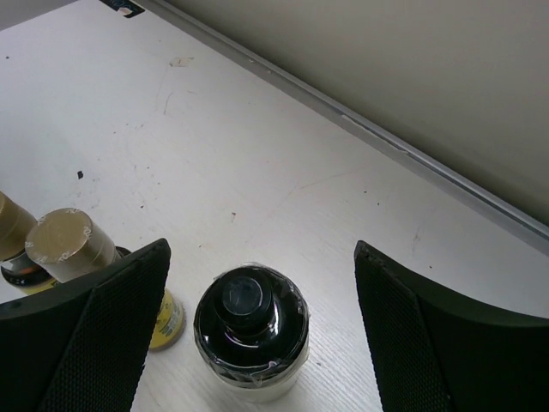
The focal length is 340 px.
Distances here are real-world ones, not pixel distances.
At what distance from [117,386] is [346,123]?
0.362m

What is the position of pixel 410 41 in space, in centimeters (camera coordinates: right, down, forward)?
(13.5, -16.9, 33.2)

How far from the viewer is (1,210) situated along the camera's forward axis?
0.152 metres

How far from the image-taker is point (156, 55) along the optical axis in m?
0.473

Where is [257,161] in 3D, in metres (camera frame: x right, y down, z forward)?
(-0.018, -0.053, 0.364)

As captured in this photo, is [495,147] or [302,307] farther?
[495,147]

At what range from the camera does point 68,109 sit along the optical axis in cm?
41.1

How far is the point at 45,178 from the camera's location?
0.353 metres

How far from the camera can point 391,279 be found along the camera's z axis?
3.95 inches

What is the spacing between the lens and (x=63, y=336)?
2.99 inches

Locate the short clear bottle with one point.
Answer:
(250, 330)

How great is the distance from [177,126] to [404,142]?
0.265 m

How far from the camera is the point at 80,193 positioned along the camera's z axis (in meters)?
0.342

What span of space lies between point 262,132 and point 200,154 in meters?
0.076

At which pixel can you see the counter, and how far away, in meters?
[258,146], 0.377 meters

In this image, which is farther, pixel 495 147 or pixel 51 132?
pixel 51 132

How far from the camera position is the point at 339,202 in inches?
13.20

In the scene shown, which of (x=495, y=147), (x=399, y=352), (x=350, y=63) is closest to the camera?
(x=399, y=352)

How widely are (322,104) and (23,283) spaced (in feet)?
1.149
